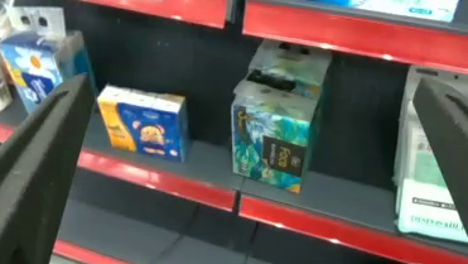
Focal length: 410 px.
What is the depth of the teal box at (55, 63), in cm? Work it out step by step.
Actual size ≈ 15.1 cm
Opposite edges: (11, 75), (87, 56)
Size in the image = sqrt((87 - 11)^2 + (75 - 56)^2) = 78 px
Distance = focal length * actual size / size in the image = 410 * 15.1 / 78 = 79.4 cm
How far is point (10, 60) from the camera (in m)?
0.784
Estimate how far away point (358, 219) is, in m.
0.720
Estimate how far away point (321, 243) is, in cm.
107.0
